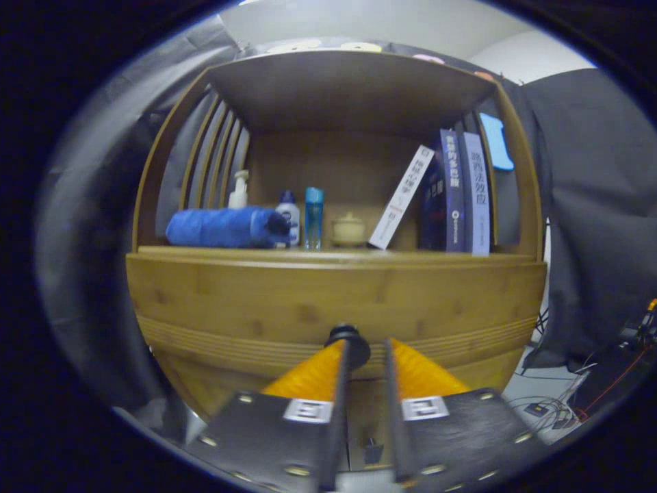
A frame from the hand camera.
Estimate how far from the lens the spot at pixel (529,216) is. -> The estimated depth of the spot at pixel (529,216) from the camera is 22.4cm.
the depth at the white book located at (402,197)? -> The white book located at (402,197) is at a depth of 39.1cm.
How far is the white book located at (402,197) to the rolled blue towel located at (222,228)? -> Going straight from the white book located at (402,197) to the rolled blue towel located at (222,228) covers 30.8cm.
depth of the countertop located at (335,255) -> The scene depth at the countertop located at (335,255) is 20.7cm.
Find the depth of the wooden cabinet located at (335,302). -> The distance from the camera to the wooden cabinet located at (335,302) is 19.4cm.
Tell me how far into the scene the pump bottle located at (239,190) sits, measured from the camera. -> The pump bottle located at (239,190) sits 47.4cm from the camera.
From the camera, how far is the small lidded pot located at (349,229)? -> Measured from the camera, the small lidded pot located at (349,229) is 45.9cm away.
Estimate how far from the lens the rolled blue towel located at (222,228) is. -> As far as I can tell, the rolled blue towel located at (222,228) is 27.0cm from the camera.
